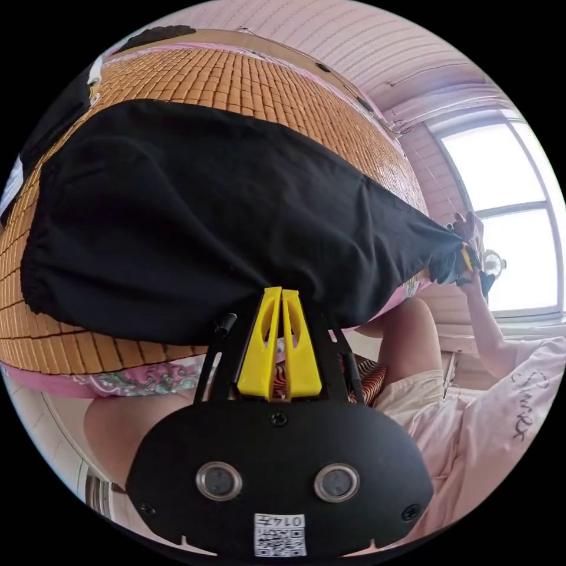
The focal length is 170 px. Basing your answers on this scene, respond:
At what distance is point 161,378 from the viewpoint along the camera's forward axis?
0.133 m

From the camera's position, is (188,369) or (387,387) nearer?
(188,369)

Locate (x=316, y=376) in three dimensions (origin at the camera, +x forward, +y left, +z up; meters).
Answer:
(0.066, -0.014, -0.038)

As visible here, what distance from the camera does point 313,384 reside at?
0.062 meters

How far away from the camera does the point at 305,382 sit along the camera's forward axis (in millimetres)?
63

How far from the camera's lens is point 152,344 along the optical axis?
0.122 metres

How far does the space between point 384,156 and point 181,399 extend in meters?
1.033

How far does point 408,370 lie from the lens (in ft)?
1.065

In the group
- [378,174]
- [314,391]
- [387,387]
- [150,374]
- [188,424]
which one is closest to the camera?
[188,424]

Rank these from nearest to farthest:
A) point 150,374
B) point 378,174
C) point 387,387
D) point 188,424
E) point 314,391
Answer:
1. point 188,424
2. point 314,391
3. point 150,374
4. point 387,387
5. point 378,174

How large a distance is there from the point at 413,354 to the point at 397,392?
124mm

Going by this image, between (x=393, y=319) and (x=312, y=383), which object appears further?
(x=393, y=319)

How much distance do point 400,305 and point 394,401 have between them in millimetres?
329

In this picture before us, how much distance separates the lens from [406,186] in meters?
0.650

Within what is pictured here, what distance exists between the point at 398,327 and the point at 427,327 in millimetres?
95

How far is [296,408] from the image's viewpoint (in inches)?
1.89

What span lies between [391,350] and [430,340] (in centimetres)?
12.8

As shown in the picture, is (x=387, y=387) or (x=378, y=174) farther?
(x=378, y=174)

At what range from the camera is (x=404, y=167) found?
2.432 feet

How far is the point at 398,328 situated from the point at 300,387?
20.74 inches

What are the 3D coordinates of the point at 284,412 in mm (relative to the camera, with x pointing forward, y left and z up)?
(47, 0, -42)

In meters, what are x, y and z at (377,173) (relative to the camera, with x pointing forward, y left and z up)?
(0.427, -0.307, 0.385)

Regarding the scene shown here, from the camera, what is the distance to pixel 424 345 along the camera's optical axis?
14.00 inches
